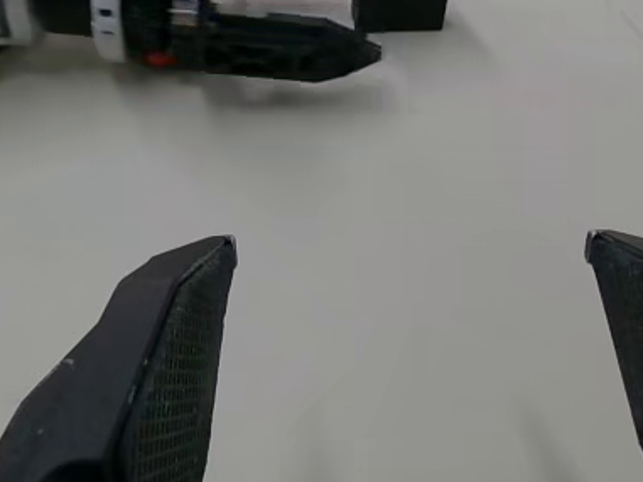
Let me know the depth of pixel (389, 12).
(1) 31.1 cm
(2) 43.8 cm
(1) 31.1 cm
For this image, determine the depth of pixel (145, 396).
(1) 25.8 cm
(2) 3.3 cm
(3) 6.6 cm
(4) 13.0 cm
(3) 6.6 cm
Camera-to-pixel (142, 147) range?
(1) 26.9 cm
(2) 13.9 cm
(1) 26.9 cm
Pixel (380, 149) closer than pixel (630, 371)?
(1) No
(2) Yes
(1) No
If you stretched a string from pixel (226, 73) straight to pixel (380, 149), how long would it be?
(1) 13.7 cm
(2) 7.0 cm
(2) 7.0 cm
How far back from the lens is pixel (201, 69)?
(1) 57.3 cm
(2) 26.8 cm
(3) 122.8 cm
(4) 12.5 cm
(2) 26.8 cm
